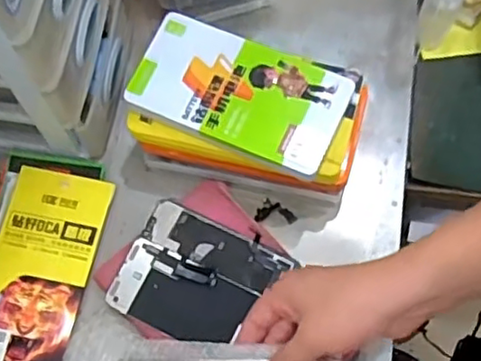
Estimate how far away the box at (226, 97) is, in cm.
54.2
